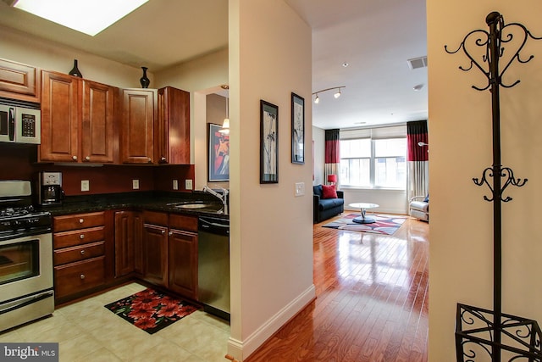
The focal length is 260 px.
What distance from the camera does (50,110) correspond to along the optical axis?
2.48 metres

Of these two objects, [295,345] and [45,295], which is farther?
[45,295]

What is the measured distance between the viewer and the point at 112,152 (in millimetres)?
2955

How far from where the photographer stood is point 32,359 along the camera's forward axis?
1.78 m

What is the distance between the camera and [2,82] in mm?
2191

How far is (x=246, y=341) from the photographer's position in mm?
1776

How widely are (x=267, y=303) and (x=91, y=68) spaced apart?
3217mm

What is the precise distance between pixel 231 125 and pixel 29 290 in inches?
85.9

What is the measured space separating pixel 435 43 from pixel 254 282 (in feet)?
5.88

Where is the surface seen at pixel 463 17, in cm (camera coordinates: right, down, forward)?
(91, -77, 123)

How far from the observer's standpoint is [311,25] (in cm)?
251

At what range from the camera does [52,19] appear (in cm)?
228

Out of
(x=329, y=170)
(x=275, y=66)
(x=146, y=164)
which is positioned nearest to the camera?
(x=275, y=66)

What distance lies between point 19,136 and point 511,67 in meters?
3.44

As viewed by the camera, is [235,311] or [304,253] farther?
[304,253]

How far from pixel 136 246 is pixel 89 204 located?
26.8 inches

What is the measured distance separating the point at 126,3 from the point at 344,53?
227 cm

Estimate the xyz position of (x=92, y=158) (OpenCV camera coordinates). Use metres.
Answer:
(-1.92, -0.25, 2.79)

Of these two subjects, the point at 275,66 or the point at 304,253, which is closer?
the point at 275,66

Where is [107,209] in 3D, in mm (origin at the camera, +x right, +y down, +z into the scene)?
(-1715, 301, 2719)

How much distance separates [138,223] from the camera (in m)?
2.87

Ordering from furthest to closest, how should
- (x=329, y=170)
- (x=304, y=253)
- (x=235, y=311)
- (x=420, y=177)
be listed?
1. (x=329, y=170)
2. (x=420, y=177)
3. (x=304, y=253)
4. (x=235, y=311)

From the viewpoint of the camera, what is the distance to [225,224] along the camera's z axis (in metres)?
2.07
